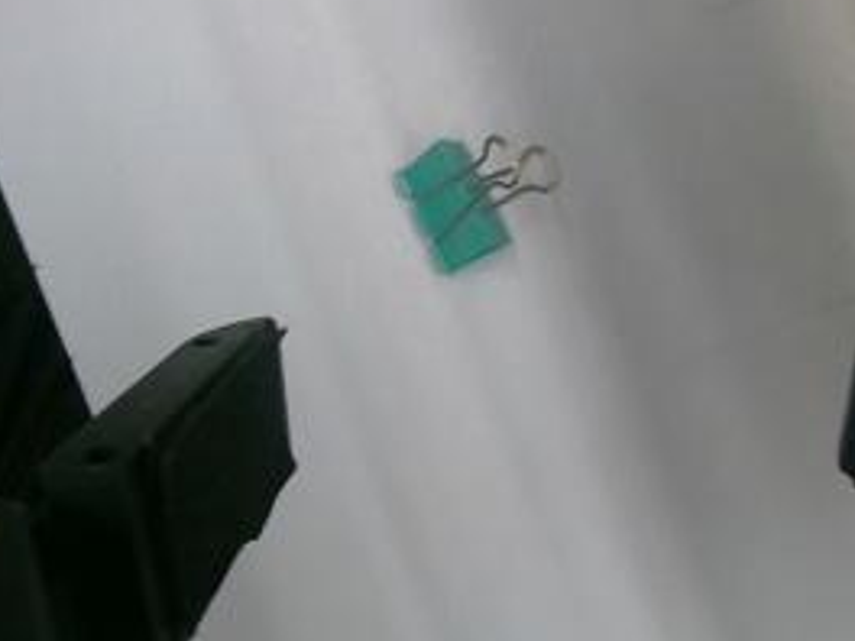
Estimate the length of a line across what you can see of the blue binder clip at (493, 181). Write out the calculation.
Physical size ≈ 5.7 cm
Opposite edges: (416, 220), (549, 154)
Size in the image = √((549 − 416)² + (220 − 154)²) = 148 px
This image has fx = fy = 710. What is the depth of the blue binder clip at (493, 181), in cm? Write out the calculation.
Depth = focal length × physical size / size in the image = 710 × 5.7 / 148 = 27.3 cm
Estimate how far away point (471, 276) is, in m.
0.268
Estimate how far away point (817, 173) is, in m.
0.270
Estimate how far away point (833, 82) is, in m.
0.269
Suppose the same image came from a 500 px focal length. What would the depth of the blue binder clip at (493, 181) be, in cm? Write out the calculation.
Depth = focal length × physical size / size in the image = 500 × 5.7 / 148 = 19.3 cm
